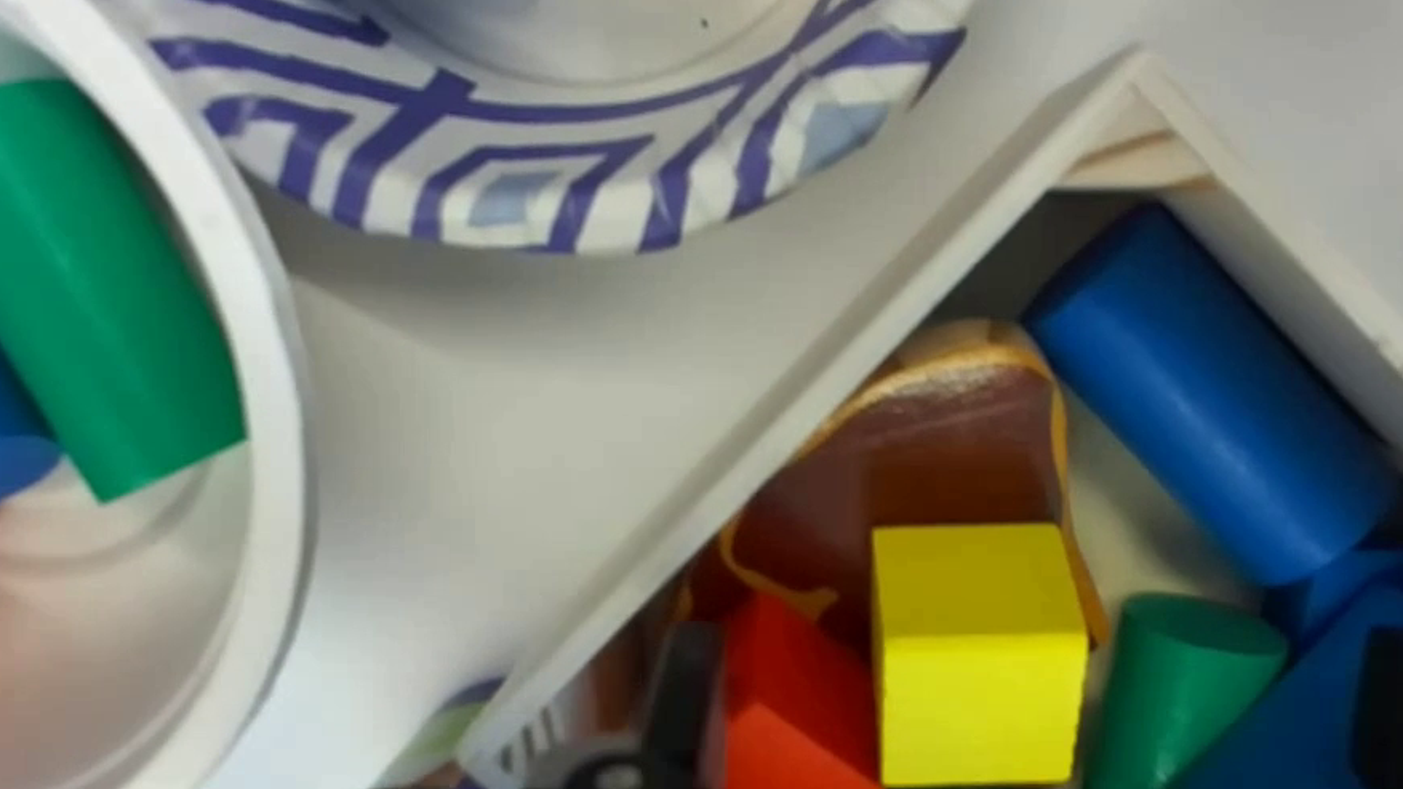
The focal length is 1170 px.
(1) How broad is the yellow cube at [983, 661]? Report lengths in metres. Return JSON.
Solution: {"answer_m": 0.031}
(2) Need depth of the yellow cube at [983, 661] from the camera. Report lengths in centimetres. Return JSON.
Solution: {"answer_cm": 17.0}
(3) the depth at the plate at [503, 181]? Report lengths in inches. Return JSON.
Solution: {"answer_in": 6.8}
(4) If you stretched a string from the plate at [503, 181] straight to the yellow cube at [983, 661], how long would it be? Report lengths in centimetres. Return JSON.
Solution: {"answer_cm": 9.9}
